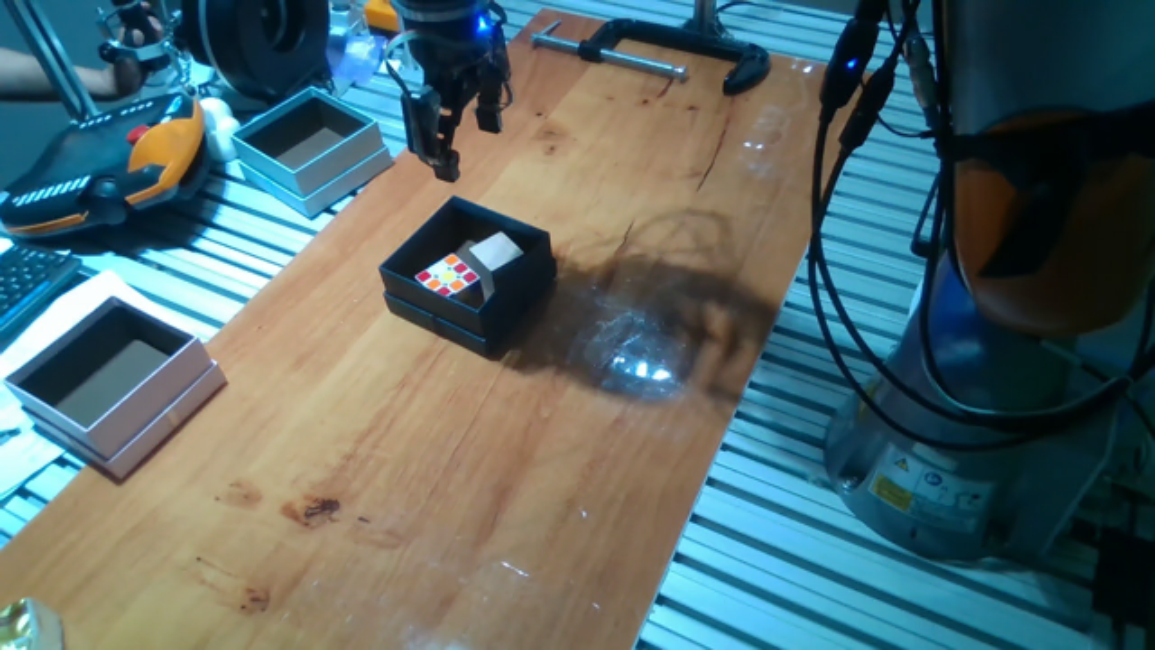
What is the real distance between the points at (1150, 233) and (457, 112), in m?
0.538
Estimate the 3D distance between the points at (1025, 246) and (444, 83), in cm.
48.4
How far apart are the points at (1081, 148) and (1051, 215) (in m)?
0.038
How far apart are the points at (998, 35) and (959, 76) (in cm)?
3.6
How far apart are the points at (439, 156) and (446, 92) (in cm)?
5.9
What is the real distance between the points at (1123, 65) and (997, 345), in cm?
17.5
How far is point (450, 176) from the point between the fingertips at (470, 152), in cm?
4.9
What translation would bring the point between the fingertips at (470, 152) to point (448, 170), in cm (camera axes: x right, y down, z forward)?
-1.5, 2.6, -4.1
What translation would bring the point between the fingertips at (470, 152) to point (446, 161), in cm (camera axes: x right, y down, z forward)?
-1.6, 1.9, -4.9
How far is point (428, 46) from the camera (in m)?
0.707
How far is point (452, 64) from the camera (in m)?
0.717
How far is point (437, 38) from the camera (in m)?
0.699
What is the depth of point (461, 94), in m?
0.748
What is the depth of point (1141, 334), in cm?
48.0
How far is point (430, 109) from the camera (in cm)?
72.2
